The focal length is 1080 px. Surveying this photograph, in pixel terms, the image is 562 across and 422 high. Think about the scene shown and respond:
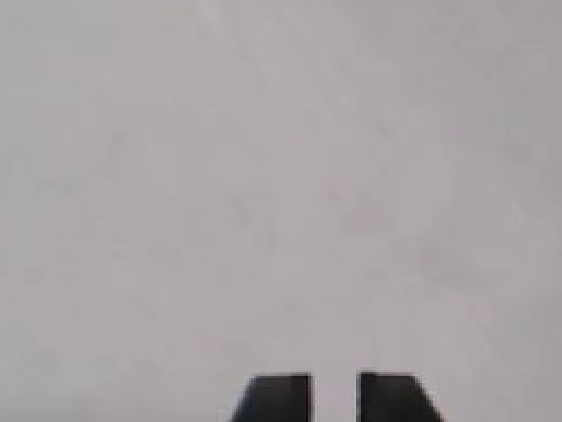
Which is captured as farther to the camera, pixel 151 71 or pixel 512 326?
pixel 151 71

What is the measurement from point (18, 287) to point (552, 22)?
15.8 centimetres

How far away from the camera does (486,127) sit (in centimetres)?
25.8

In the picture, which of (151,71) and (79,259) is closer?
(79,259)

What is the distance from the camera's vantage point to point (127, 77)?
25.1cm

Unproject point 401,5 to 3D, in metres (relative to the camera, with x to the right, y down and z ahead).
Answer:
(0.032, -0.054, 0.281)

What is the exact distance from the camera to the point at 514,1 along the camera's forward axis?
0.289 metres

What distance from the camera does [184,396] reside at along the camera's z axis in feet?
0.670

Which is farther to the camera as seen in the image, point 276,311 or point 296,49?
point 296,49

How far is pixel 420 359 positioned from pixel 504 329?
0.020 meters

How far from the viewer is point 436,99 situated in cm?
26.2

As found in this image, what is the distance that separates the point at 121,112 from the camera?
0.244 m

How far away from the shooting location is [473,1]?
11.28 inches

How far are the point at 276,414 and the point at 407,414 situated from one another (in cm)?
1.3

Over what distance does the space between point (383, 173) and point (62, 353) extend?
0.272 ft

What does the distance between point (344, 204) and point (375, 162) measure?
15 millimetres

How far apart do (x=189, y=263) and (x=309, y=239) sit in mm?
26

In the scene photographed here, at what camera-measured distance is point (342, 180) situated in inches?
9.50

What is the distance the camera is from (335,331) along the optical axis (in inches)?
8.56

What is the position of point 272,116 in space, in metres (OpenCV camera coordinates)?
(-0.002, -0.022, 0.250)

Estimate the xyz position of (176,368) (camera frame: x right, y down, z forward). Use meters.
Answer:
(-0.020, 0.030, 0.207)
